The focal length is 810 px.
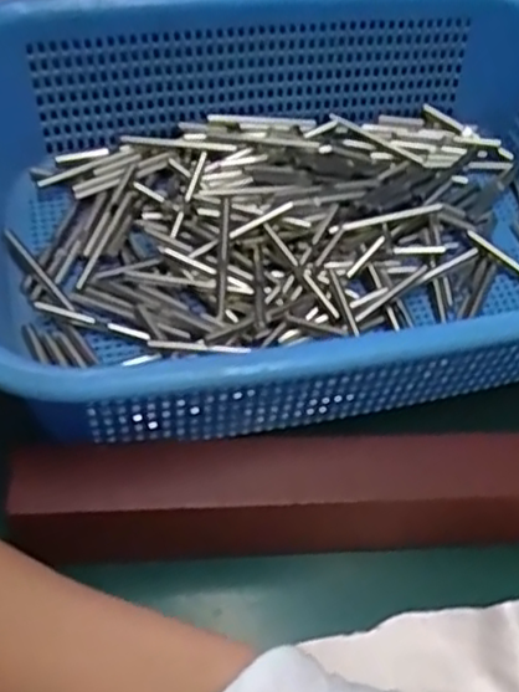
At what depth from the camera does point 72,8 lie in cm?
35.3

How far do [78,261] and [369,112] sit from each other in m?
0.168

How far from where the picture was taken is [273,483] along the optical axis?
0.260 m

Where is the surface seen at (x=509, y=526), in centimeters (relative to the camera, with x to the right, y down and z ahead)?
(9.0, 6.5, 28.1)

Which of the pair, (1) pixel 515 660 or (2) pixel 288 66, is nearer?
(1) pixel 515 660

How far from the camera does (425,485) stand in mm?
261

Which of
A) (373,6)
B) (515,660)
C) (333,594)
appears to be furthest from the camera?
(373,6)

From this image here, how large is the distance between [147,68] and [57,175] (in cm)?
6.2

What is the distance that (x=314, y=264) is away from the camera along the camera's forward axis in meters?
0.360

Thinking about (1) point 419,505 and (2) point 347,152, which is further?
(2) point 347,152

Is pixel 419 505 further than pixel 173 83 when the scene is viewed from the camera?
No

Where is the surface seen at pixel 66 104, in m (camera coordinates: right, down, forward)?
(-0.084, -0.106, 0.383)

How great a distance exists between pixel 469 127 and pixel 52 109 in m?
0.203

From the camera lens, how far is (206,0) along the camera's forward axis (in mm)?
370

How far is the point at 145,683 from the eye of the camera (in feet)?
0.635

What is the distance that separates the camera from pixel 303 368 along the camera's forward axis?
0.252 meters

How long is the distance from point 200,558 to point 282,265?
0.141 meters

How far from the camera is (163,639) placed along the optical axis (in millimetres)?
200

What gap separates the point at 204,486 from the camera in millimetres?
259

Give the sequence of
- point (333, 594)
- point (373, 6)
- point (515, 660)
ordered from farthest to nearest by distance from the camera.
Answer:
point (373, 6) → point (333, 594) → point (515, 660)

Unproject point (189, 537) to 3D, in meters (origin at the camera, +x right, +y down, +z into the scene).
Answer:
(-0.023, 0.065, 0.271)

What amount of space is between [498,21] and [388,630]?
287mm

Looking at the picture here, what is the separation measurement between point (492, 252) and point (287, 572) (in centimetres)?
18.0
